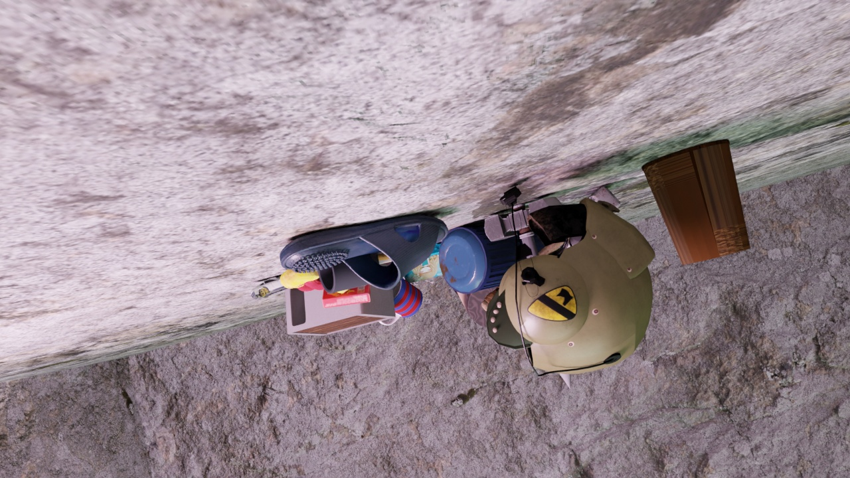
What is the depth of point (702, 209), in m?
0.891
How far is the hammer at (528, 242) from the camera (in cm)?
104.8
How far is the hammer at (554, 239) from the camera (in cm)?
113.6
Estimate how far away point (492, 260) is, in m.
1.155
